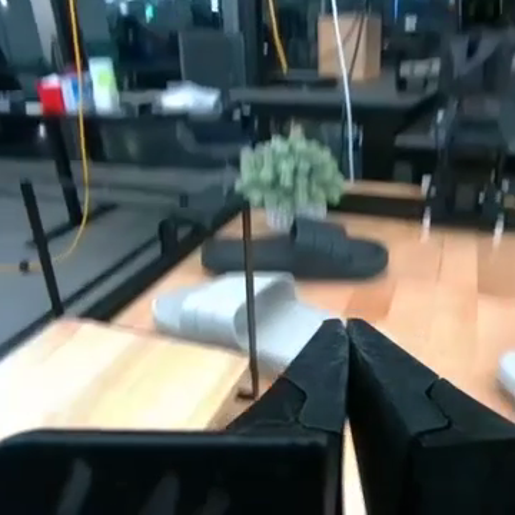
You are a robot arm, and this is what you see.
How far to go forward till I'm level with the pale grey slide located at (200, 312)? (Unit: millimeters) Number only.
295
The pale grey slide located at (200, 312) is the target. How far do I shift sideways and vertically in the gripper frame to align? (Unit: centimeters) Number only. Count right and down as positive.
-10.3, 13.7
